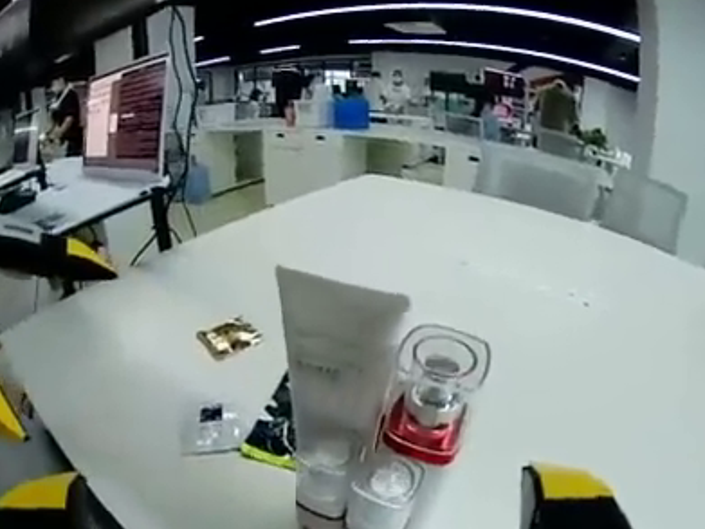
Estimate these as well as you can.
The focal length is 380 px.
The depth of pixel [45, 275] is two hundred ten millimetres.
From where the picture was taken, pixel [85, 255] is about two hundred thirty millimetres away.
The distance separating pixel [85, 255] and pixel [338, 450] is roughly two hundred twenty-five millimetres.
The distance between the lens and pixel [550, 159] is one thousand one hundred seventy-three millimetres.
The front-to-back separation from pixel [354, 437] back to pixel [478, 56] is four thousand four hundred seventeen millimetres.
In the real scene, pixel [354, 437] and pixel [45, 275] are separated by two hundred forty-one millimetres, point to point.
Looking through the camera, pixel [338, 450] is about one hundred fifty-four millimetres away.
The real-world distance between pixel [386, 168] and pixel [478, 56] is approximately two thousand nine hundred forty-three millimetres.
